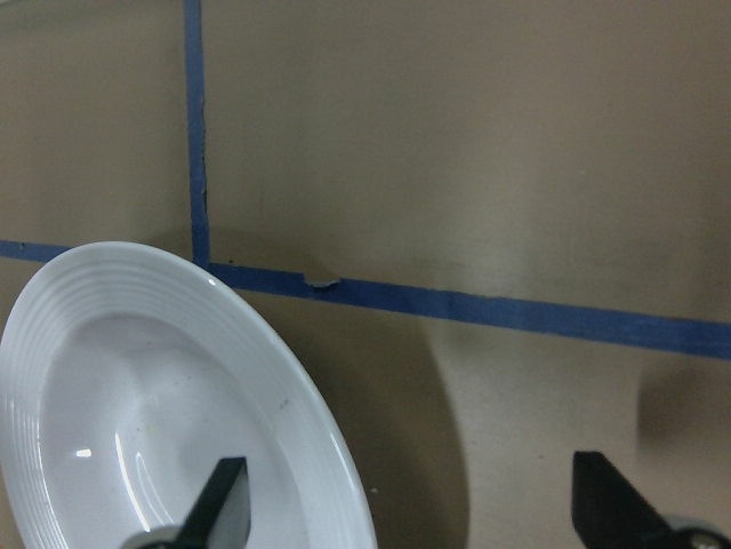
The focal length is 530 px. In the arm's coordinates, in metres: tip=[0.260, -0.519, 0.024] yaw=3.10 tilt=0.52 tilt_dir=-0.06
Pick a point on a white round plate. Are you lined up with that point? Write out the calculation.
White round plate: at (143, 374)
Where the gripper would land: (444, 430)
Error right in the picture ≈ -0.145 m
Error up in the picture ≈ 0.005 m
Picture right, in the arm's axes = (cos(yaw), sin(yaw)) = (cos(3.10), sin(3.10)) = (-0.999, 0.042)
Picture up, in the arm's axes = (-sin(yaw), cos(yaw)) = (-0.042, -0.999)
Move = error right × picture right + error up × picture up = -0.145 × (-0.999, 0.042) + 0.005 × (-0.042, -0.999) = (0.145, -0.011) m
Goal = tip + move = (0.260, -0.519) + (0.145, -0.011) = (0.405, -0.530) m
Length of the move = √(0.145² + (-0.011)²) = 0.145 m
Lined up (within 0.02 m)? 0.145 ≥ 0.02, so no
